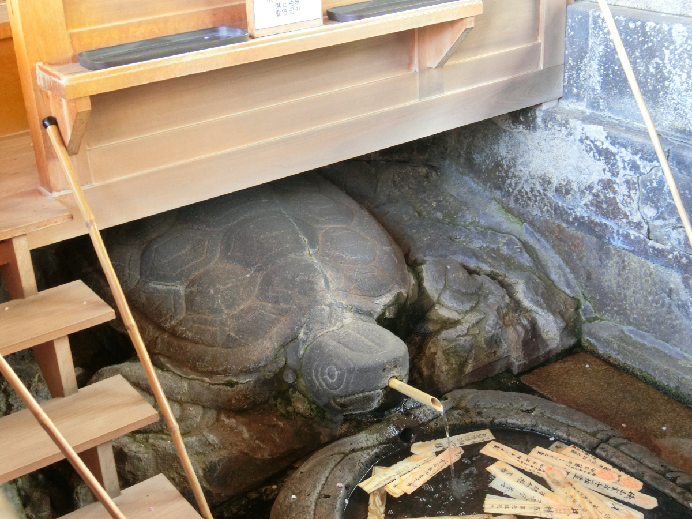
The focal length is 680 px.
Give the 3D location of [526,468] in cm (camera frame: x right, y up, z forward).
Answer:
(71, -82, 267)

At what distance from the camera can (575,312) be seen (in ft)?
13.1

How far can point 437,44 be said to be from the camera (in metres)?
3.20

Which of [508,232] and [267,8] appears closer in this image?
[267,8]

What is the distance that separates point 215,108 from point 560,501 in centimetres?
203

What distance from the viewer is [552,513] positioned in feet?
8.04

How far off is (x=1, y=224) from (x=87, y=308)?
1.45 feet

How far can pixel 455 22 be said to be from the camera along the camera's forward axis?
3.07 m

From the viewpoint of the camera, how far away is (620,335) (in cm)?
382

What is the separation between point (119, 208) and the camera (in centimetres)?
267

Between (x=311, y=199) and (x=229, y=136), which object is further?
(x=311, y=199)

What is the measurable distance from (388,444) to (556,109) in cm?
224

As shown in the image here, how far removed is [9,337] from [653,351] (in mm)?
3124

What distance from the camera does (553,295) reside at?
399cm

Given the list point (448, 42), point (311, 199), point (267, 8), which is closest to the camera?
point (267, 8)

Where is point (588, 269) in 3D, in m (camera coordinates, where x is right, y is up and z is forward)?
(1.41, -0.06, 3.96)

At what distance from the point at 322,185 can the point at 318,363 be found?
4.35 ft

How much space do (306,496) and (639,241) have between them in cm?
225

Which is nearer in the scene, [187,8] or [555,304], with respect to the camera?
[187,8]

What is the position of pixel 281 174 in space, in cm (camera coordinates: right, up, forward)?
(-29, 38, 305)

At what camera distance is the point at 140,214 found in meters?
2.74

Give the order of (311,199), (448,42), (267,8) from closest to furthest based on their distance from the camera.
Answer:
1. (267,8)
2. (448,42)
3. (311,199)

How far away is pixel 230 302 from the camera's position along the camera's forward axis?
3.21 metres
